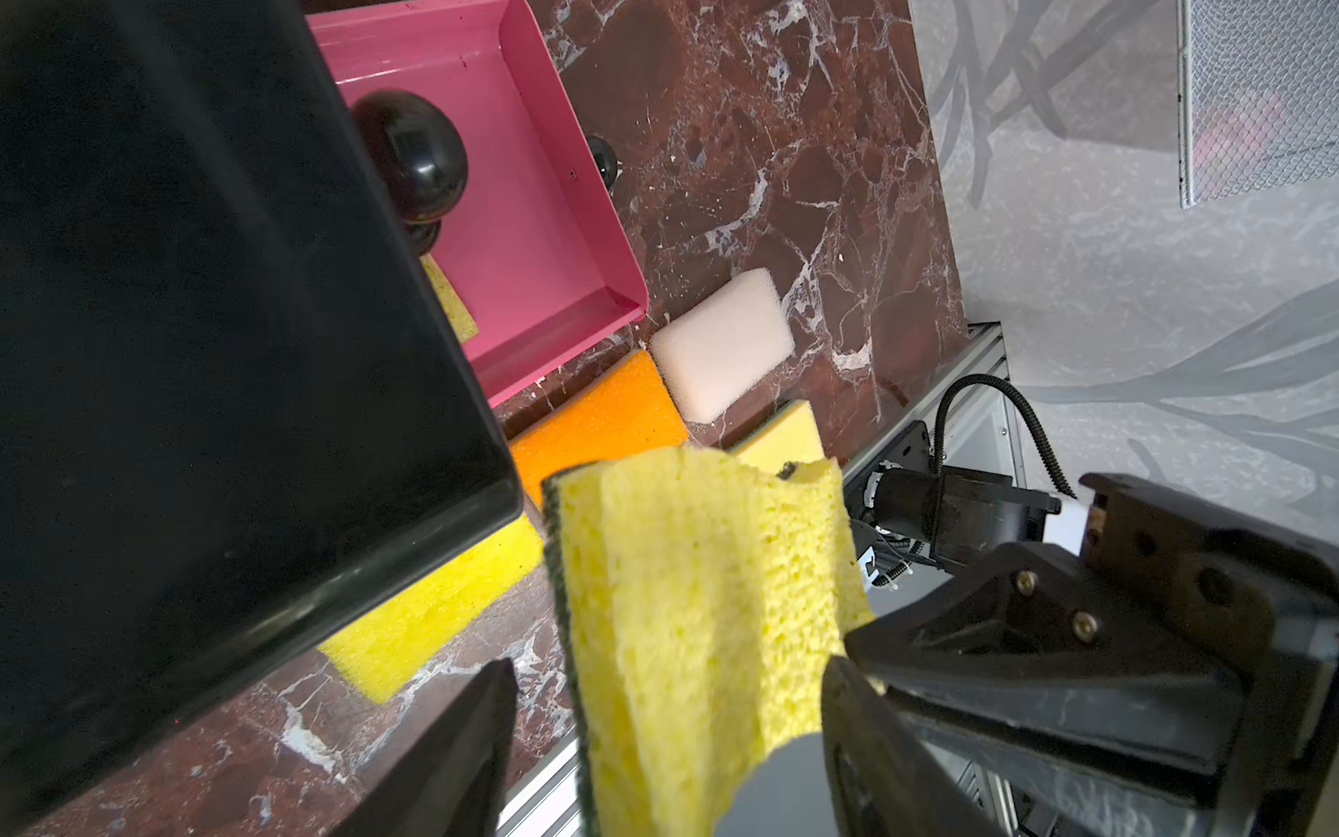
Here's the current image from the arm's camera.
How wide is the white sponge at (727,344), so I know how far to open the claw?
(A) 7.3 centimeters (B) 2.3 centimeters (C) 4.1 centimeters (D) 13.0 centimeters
A
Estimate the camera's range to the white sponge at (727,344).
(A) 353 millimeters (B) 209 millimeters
A
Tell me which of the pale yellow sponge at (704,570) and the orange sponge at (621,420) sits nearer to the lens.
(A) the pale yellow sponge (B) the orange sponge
A
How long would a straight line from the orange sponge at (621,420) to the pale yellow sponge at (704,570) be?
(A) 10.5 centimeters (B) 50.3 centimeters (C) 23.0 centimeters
C
